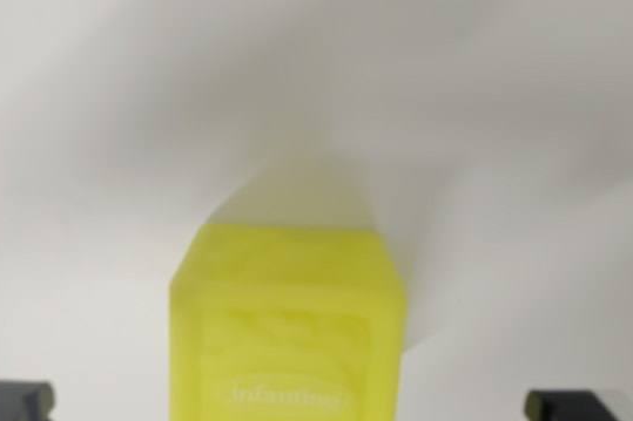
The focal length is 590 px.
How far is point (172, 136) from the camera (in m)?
0.178
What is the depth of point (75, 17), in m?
0.169
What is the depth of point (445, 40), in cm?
16.9
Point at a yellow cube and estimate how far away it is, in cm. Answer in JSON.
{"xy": [289, 313], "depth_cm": 13.7}
